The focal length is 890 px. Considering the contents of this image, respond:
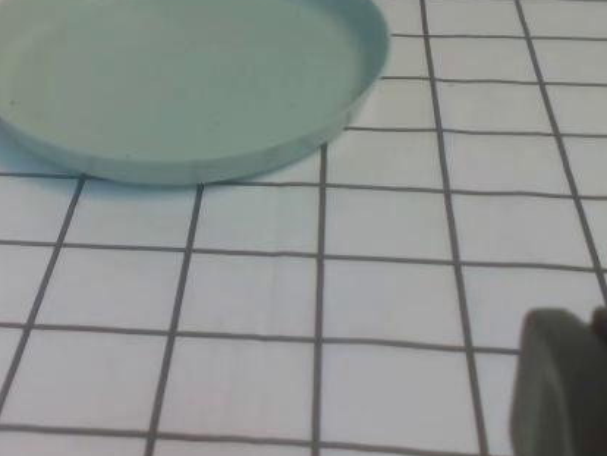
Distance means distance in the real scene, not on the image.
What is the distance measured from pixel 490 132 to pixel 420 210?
0.204ft

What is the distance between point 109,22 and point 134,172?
0.441 feet

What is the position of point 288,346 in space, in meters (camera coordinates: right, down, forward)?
(-0.005, 0.040, 0.299)

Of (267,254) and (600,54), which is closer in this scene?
(267,254)

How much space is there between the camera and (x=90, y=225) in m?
0.34

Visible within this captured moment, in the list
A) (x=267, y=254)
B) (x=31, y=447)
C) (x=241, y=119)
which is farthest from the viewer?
(x=241, y=119)

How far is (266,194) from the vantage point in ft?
1.17

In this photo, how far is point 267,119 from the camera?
0.39 metres

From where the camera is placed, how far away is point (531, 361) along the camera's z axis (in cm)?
11.5

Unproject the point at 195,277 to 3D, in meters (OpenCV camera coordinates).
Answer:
(-0.039, 0.018, 0.321)

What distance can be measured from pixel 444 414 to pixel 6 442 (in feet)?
0.44

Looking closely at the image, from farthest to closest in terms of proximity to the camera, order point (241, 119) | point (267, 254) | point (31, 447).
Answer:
point (241, 119) > point (267, 254) > point (31, 447)

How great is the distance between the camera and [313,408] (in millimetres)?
281

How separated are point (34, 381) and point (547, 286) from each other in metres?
0.18

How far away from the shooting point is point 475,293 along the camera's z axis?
320 mm

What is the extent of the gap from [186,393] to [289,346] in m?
0.04

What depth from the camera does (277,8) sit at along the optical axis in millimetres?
460

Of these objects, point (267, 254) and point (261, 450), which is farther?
point (267, 254)

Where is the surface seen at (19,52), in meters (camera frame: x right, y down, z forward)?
(-0.136, -0.084, 0.419)

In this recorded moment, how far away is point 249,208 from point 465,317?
0.09 m

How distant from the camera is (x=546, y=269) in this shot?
33.1 centimetres

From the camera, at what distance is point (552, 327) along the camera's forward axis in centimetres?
11.1
